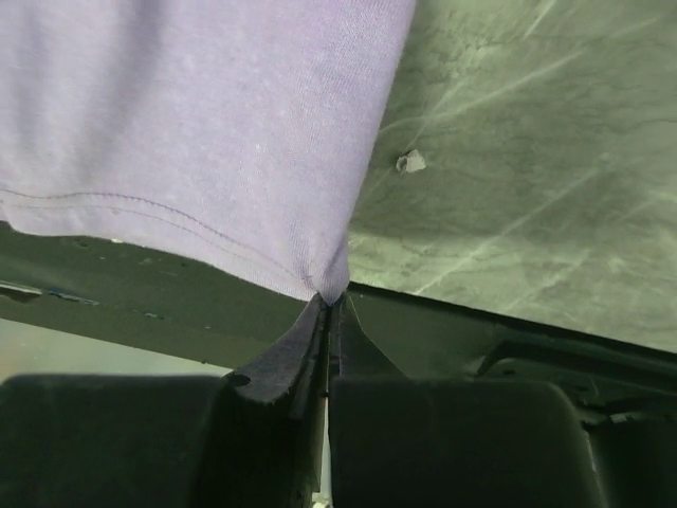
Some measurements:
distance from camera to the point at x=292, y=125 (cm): 11.4
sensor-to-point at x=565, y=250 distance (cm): 16.0
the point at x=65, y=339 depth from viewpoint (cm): 30.1
